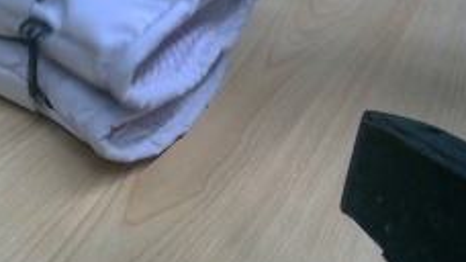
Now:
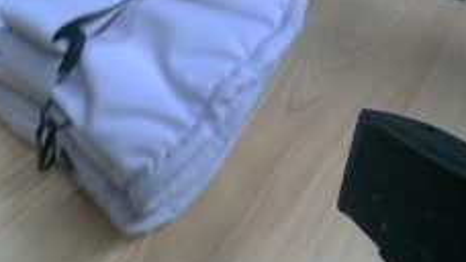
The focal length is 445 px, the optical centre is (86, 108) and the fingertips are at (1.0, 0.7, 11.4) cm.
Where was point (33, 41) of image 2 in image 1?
out of view
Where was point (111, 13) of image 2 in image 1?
out of view
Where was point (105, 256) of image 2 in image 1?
[87, 195]
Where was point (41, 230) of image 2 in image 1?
[19, 176]
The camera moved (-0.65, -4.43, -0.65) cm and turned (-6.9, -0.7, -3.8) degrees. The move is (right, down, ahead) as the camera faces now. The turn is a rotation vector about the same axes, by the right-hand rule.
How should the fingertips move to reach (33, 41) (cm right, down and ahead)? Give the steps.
Same point in image 1: out of view, so can't triangulate
Depth by eye ≈ 16.3 cm
Right of the camera = (x − centre x) × depth ÷ focal length = (33 − 86) × 16.3 ÷ 445 = -1.9 cm
Down from the camera = (y − centre y) × depth ÷ focal length = (41 − 108) × 16.3 ÷ 445 = -2.5 cm
Offset = (right, down, depth) − fingertips = (-1.9, -2.5, 16.3) − (1.0, 0.7, 11.4) = (-2.9, -3.2, 4.9) cm
Would the fingertips close on that exact spot? no
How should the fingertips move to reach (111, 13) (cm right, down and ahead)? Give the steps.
Same point in image 1: out of view, so can't triangulate
Depth by eye ≈ 16.3 cm
Right of the camera = (x − centre x) × depth ÷ focal length = (111 − 86) × 16.3 ÷ 445 = 0.9 cm
Down from the camera = (y − centre y) × depth ÷ focal length = (13 − 108) × 16.3 ÷ 445 = -3.5 cm
Offset = (right, down, depth) − fingertips = (0.9, -3.5, 16.3) − (1.0, 0.7, 11.4) = (-0.1, -4.2, 4.9) cm
Would the fingertips close on that exact spot? no
